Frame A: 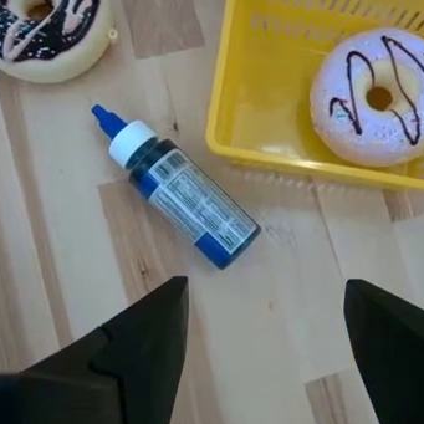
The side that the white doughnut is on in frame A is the right.
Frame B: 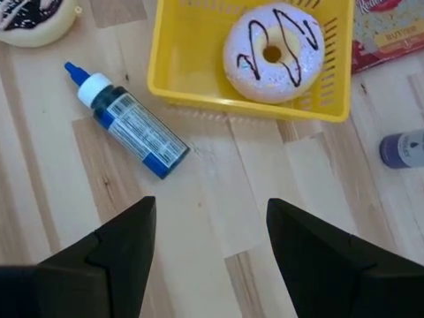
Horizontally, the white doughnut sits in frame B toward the right.
